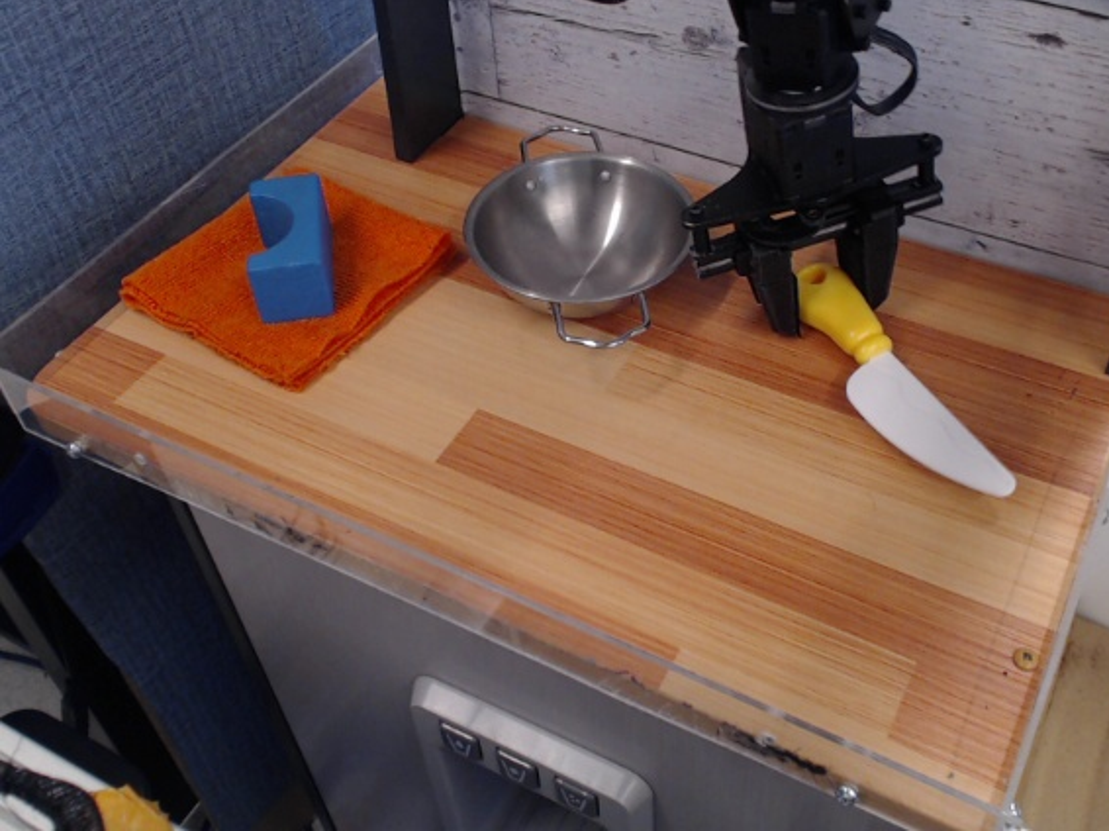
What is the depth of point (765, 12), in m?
0.40
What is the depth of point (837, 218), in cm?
46.4
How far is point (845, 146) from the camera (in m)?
0.43
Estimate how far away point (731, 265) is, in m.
0.47
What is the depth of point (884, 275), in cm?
47.8
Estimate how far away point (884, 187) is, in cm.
45.9
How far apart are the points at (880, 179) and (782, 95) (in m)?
0.07
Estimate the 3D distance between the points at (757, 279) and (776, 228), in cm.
2.2
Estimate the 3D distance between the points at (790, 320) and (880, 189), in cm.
6.3
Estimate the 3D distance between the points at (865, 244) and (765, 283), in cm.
4.5
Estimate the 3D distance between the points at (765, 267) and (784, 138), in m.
0.06
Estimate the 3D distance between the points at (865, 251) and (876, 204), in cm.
2.4
